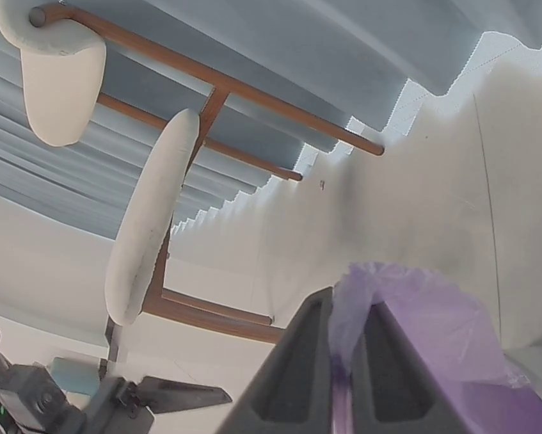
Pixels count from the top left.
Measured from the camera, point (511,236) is 16.7 in away.
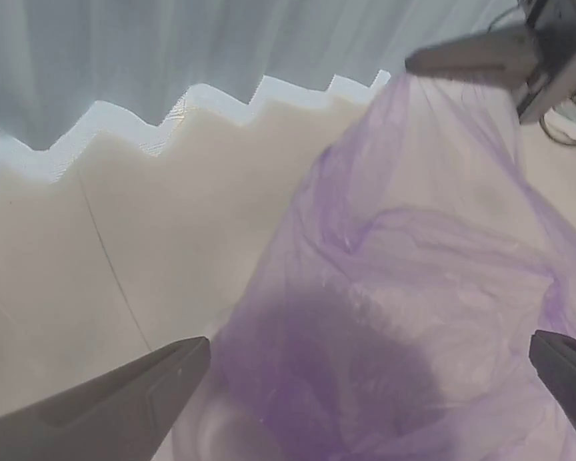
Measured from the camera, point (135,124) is 27.0 in away.
